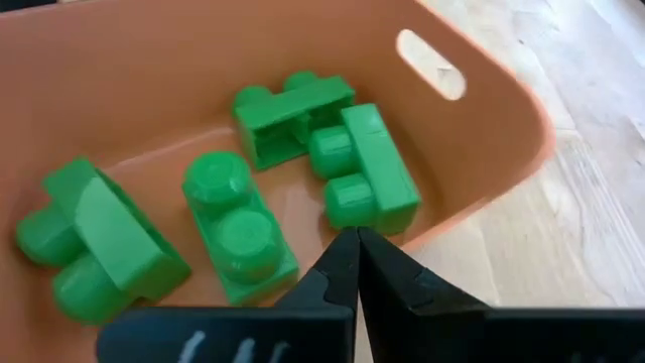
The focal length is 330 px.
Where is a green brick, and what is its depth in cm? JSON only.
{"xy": [278, 117], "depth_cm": 16.4}
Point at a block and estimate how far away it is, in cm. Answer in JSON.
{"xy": [254, 261], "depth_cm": 12.1}
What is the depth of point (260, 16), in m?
0.166
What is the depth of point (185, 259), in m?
0.150
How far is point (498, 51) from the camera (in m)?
0.274
